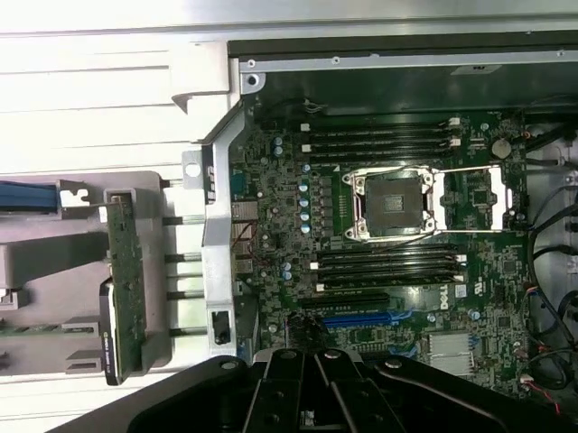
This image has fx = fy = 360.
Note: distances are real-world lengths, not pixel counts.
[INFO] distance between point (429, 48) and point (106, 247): 0.343 meters
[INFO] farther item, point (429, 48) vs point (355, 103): point (355, 103)
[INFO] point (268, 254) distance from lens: 0.358 meters
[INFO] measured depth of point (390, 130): 0.356 meters
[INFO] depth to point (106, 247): 0.369 meters
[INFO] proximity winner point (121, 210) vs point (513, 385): point (121, 210)
